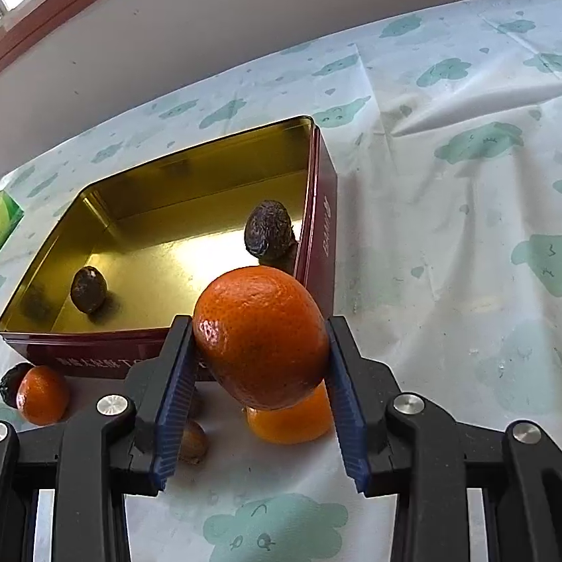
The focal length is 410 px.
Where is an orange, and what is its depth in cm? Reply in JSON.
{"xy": [261, 337], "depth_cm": 9.7}
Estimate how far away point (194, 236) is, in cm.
32.2
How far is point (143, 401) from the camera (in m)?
0.08
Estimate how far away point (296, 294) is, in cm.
10.6
